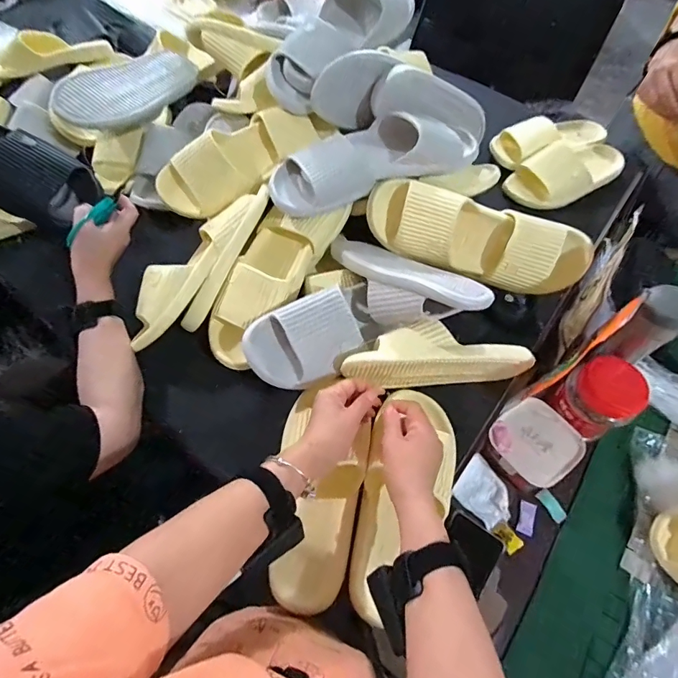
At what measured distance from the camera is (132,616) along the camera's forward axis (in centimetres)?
26.3

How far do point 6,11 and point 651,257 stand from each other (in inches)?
66.69

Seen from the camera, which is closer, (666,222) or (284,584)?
(284,584)

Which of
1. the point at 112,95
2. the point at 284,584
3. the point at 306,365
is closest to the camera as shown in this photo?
the point at 284,584

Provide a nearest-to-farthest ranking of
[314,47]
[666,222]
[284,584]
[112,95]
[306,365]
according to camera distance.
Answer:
1. [284,584]
2. [306,365]
3. [314,47]
4. [112,95]
5. [666,222]

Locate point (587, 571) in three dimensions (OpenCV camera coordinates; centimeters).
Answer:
(34.4, 32.2, 58.4)

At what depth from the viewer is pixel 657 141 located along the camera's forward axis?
78.8cm

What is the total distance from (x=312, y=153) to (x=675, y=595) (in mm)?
768

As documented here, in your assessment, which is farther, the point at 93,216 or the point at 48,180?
the point at 48,180

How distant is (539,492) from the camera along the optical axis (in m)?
0.630

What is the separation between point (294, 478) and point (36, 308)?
1015mm

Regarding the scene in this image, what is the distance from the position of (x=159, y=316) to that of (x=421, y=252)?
37.0 centimetres

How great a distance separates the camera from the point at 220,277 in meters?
0.584

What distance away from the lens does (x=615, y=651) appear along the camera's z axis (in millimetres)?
527

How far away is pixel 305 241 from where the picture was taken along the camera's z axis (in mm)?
615

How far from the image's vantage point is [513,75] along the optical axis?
1.145 meters

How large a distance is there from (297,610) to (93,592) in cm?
25.7

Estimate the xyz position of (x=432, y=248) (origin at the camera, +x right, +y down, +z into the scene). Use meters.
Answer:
(0.131, -0.127, 0.594)

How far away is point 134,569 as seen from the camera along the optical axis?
28.1 centimetres

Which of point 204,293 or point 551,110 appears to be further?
point 551,110

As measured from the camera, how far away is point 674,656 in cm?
51.1

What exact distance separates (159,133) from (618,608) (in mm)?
992

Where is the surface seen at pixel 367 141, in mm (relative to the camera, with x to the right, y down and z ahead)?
(41, -289, 615)
